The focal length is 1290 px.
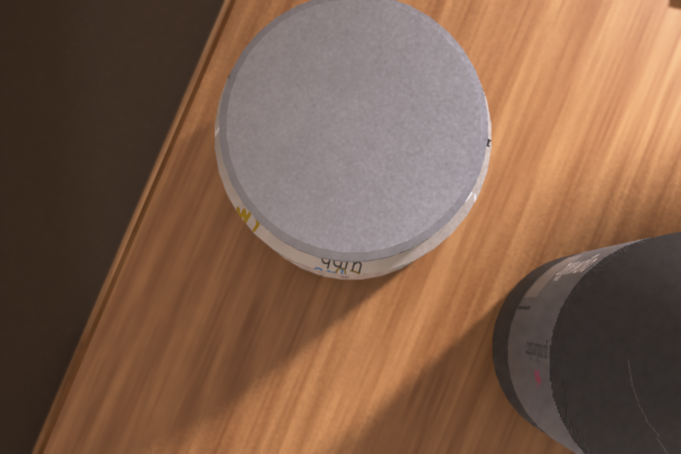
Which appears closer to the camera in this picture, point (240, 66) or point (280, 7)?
point (240, 66)

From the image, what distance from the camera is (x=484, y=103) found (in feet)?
1.056

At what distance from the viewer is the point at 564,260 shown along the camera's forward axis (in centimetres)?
37.0

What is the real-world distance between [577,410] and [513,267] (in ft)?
0.472

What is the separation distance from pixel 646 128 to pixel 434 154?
12.5 centimetres

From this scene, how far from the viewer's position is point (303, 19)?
322mm

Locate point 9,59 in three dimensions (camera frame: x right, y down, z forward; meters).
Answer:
(-0.198, -0.100, 0.773)

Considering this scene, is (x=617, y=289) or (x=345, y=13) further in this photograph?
(x=345, y=13)

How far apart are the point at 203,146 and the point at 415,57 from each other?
11.6cm

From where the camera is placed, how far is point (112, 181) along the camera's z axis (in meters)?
1.194

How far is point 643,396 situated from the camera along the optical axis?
0.248 meters

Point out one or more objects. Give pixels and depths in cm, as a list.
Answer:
- jar (352, 136): 32.0 cm

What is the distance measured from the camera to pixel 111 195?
1.213 m

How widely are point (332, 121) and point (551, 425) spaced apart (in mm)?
94

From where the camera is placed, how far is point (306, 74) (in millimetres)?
321

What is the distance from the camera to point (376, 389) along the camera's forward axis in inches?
16.24

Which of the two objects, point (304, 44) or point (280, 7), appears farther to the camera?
point (280, 7)

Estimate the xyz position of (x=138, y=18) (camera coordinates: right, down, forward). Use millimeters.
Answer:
(-163, -168, 1041)
